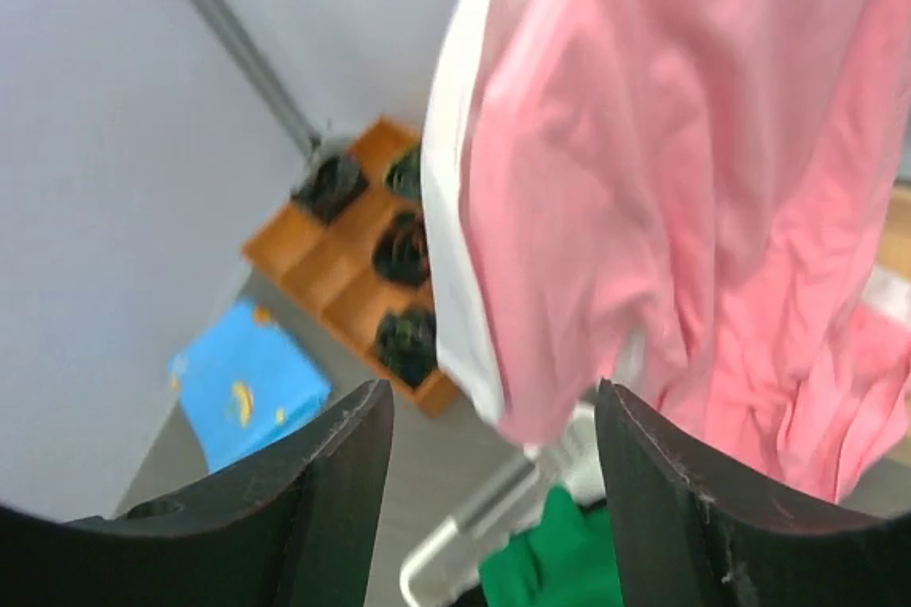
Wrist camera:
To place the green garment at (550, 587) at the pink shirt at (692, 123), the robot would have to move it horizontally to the right in the image.
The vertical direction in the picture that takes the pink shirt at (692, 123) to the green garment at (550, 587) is down.
